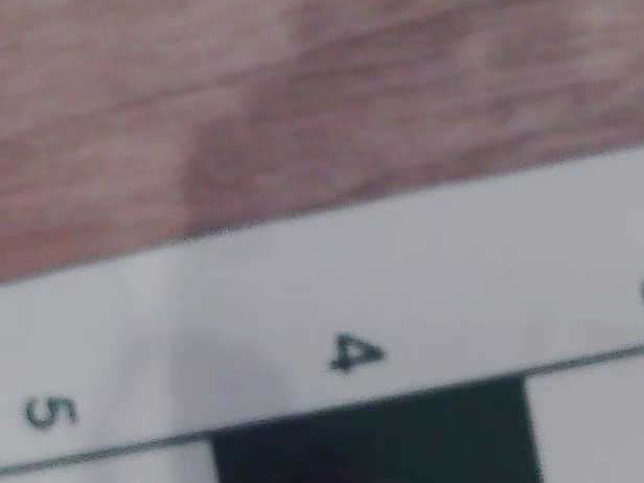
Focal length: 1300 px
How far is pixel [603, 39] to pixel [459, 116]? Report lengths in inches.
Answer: 0.8 inches
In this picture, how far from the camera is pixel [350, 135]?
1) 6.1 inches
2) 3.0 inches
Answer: 1
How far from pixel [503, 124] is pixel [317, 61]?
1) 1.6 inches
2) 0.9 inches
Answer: 2
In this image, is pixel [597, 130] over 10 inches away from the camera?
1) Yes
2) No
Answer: 2
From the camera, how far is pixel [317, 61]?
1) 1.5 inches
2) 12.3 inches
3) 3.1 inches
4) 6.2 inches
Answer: 4
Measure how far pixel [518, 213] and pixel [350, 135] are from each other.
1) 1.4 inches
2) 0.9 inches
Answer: 2
